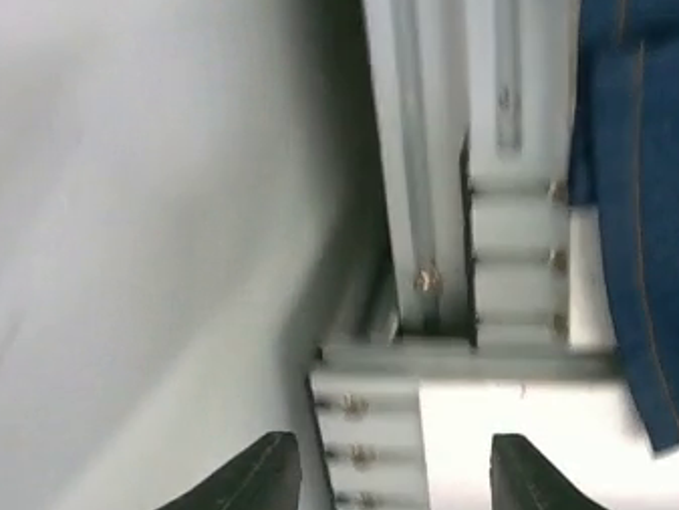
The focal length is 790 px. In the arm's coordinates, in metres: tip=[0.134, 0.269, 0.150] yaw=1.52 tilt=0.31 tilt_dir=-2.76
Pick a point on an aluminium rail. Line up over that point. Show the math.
Aluminium rail: at (420, 174)
Spot straight below the gripper: (471, 135)
Gap right in the picture ≈ -0.023 m
Gap up in the picture ≈ -0.026 m
Picture right, in the arm's axes = (cos(yaw), sin(yaw)) = (cos(1.52), sin(1.52)) = (0.051, 0.999)
Picture up, in the arm's axes = (-sin(yaw), cos(yaw)) = (-0.999, 0.051)
Move = gap right · picture right + gap up · picture up = -0.023 · (0.051, 0.999) + (-0.026) · (-0.999, 0.051) = (0.025, -0.024) m
Target = tip + move = (0.134, 0.269) + (0.025, -0.024) = (0.159, 0.245) m
Distance to move = √(0.025² + (-0.024)²) = 0.035 m
Lined up already (within 0.02 m)? 0.035 ≥ 0.02, so no
